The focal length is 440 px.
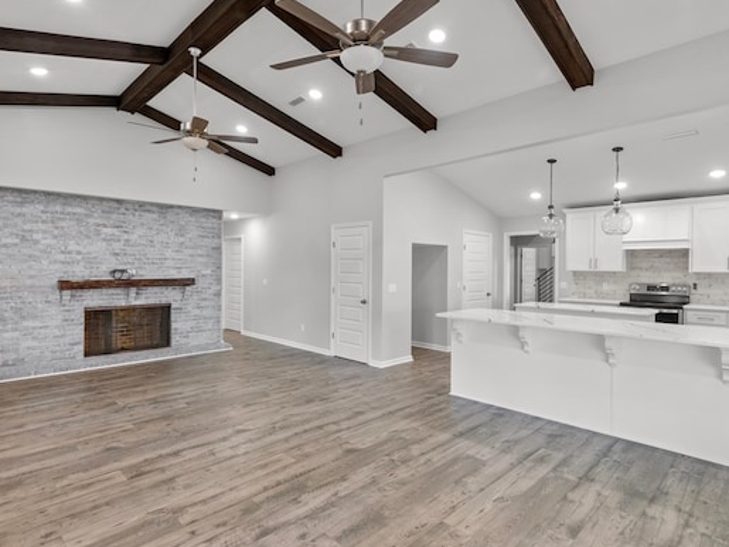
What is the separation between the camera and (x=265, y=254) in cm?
830

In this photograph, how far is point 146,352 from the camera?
6.85 m

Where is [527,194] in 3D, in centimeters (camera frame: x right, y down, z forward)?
(273, -132, 742)

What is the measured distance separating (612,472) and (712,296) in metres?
4.79

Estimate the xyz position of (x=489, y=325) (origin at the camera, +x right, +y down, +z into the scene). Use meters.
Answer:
(1.31, 0.54, 4.69)

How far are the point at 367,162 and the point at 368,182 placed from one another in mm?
286

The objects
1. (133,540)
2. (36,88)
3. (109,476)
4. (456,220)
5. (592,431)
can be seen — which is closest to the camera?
(133,540)

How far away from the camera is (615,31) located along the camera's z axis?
3508 millimetres

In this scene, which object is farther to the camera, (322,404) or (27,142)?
(27,142)

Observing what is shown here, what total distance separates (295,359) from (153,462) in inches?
137

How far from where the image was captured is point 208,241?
25.0ft

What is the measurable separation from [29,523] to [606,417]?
4.22m

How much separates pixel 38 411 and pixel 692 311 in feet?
26.6

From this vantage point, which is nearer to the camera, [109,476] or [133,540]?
[133,540]

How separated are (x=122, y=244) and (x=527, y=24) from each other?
608 centimetres

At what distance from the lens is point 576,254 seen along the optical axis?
7406 millimetres

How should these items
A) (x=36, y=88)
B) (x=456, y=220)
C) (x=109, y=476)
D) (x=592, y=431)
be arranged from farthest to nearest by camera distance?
(x=456, y=220), (x=36, y=88), (x=592, y=431), (x=109, y=476)

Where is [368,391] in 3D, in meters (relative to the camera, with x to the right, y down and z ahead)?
(0.05, 1.35, 5.10)

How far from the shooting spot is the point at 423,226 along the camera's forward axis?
6.92 metres

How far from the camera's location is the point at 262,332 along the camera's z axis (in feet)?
27.6

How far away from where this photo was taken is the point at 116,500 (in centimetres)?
278

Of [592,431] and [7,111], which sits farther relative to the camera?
[7,111]

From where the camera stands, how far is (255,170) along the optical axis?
310 inches
